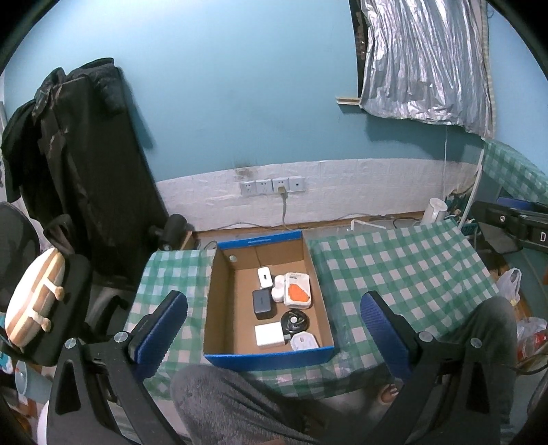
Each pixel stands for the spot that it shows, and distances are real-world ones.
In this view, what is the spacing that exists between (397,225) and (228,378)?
126.8 centimetres

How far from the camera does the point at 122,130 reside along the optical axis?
73.3 cm

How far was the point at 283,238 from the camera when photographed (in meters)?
0.533

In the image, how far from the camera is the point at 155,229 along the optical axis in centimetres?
102.8

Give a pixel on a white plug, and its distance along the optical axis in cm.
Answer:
(302, 341), 38.2 cm

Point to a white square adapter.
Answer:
[269, 334]

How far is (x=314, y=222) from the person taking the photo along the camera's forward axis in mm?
1241

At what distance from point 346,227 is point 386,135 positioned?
59.0cm

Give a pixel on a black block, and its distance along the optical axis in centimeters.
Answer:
(263, 303), 46.2 centimeters

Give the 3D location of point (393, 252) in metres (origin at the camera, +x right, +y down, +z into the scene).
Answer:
(0.374, 0.068, 0.570)

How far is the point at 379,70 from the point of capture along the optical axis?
62.2cm

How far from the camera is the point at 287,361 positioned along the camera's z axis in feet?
1.062

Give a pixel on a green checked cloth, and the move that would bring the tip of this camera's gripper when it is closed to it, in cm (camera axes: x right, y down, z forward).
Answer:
[404, 270], offset (38.7, 8.3, 39.0)

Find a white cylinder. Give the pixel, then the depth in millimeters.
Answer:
(435, 211), 858 millimeters

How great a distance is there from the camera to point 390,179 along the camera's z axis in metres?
1.035

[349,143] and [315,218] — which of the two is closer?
[349,143]

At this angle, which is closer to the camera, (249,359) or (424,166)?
(249,359)

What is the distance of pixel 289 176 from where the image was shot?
3.450ft

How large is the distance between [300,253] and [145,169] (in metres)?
0.949

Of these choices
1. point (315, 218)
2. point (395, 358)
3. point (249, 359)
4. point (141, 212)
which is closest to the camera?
point (395, 358)

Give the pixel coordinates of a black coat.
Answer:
[79,154]

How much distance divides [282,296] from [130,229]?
32.25 inches

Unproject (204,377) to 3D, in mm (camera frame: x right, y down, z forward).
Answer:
(-113, 243, 274)
